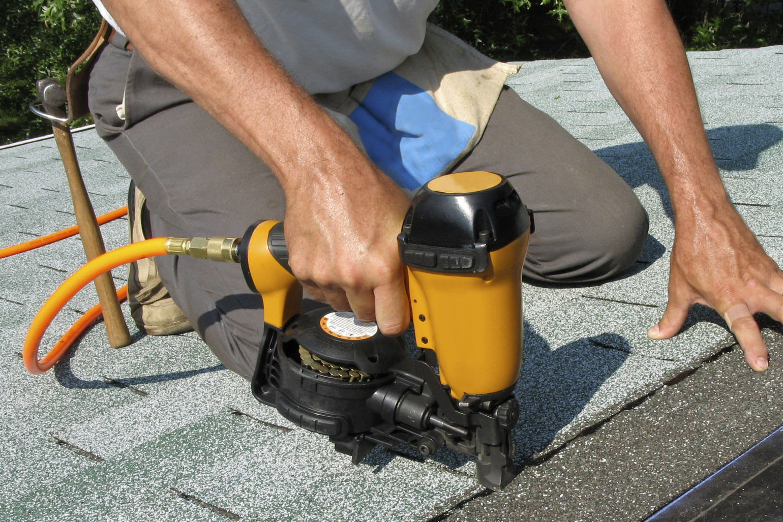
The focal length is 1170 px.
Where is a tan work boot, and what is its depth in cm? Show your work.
Pixel: (149, 281)
Edges: (128, 189), (161, 336)
Size in pixels = √((161 − 128)² + (336 − 189)²) = 151 px
Real size ≈ 17.8 cm
Distance from the camera = focal length × real size ÷ size in pixels = 1170 × 17.8 ÷ 151 = 137.9 cm
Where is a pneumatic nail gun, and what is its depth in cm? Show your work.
Pixel: (444, 317)
Edges: (252, 391), (521, 287)
Size in pixels = √((521 − 252)² + (391 − 287)²) = 288 px
Real size ≈ 25.3 cm
Distance from the camera = focal length × real size ÷ size in pixels = 1170 × 25.3 ÷ 288 = 102.8 cm
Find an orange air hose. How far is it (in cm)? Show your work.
Pixel: (67, 296)
Edges: (23, 364), (151, 238)
Size in pixels = √((151 − 23)² + (364 − 238)²) = 180 px
Real size ≈ 18.8 cm
Distance from the camera = focal length × real size ÷ size in pixels = 1170 × 18.8 ÷ 180 = 122.2 cm
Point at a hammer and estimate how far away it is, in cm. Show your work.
Pixel: (81, 205)
Edges: (44, 79), (121, 346)
Size in pixels = √((121 − 44)² + (346 − 79)²) = 278 px
Real size ≈ 31.3 cm
Distance from the camera = focal length × real size ÷ size in pixels = 1170 × 31.3 ÷ 278 = 131.7 cm
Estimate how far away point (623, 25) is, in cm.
124.9
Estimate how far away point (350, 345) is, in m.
1.05
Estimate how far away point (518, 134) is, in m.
1.39
